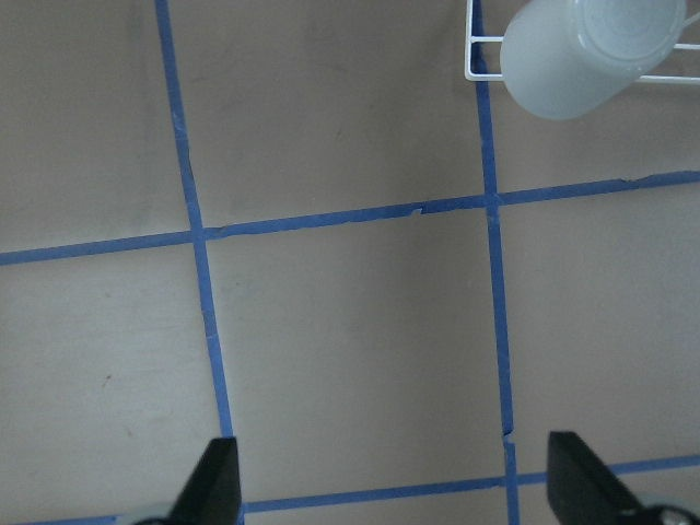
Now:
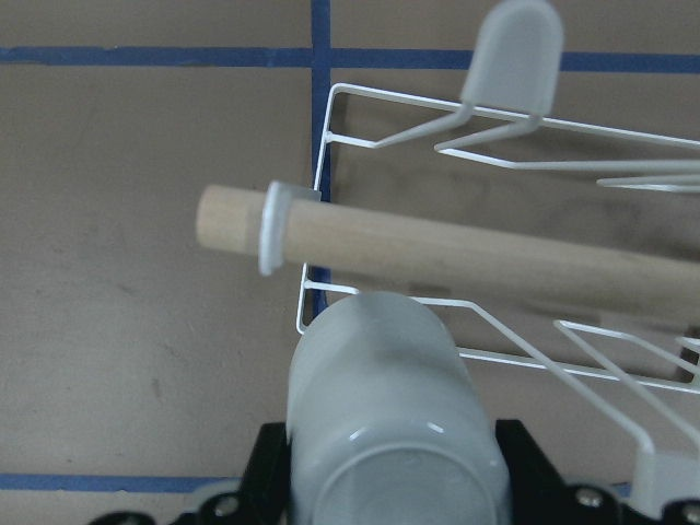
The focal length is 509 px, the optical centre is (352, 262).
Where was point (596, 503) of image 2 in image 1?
on the gripper
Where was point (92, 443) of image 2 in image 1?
[324, 189]
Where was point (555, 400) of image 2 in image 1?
[655, 112]
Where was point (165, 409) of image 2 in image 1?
[374, 156]
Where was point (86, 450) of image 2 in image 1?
[320, 195]
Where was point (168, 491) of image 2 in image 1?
[381, 219]
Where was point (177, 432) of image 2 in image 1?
[384, 173]
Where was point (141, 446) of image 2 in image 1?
[359, 187]
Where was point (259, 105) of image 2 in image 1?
out of view
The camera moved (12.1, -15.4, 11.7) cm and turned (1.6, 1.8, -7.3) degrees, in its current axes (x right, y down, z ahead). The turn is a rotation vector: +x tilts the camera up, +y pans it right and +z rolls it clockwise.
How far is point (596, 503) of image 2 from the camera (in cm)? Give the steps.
Same point in image 1: it moves with the camera, so can't triangulate
Estimated depth ≈ 10.4 cm
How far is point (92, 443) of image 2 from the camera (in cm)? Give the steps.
Same point in image 1: (324, 189)
Lens distortion: small
Without the rotation = (324, 189) rotated by (-1.6, -1.8, 7.3) degrees = (317, 199)
Disparity in y = 199 - 443 = -244 px
Pixels from centre = 199 - 262 = -63 px
Depth = (focal length × move down - pixels from centre × move ahead) / disparity = (509 × (-15.4) - (-63) × 11.7) / (-244) = (-7838.6 - (-737.1)) / (-244) = -7101.5 / (-244) = 29.1 cm
